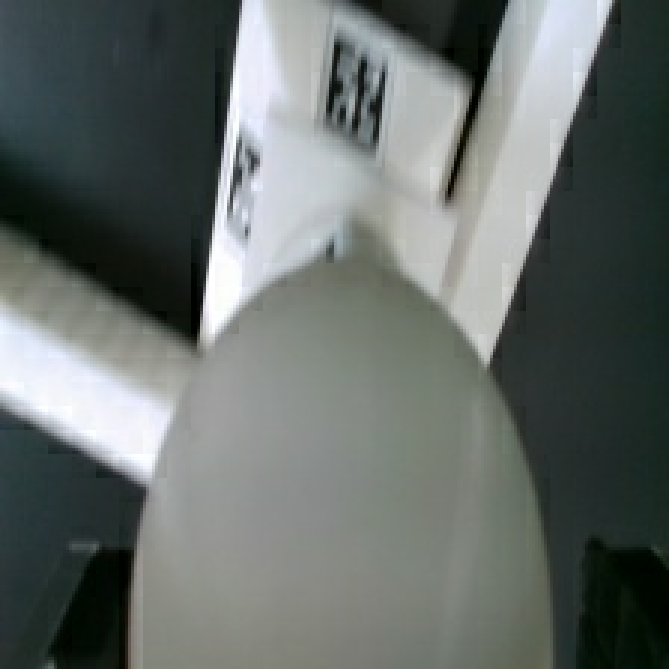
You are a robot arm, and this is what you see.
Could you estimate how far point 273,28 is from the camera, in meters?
0.155 meters
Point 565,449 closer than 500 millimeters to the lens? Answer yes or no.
Yes
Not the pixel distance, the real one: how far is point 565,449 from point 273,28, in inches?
6.8 inches
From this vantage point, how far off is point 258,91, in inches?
6.3 inches
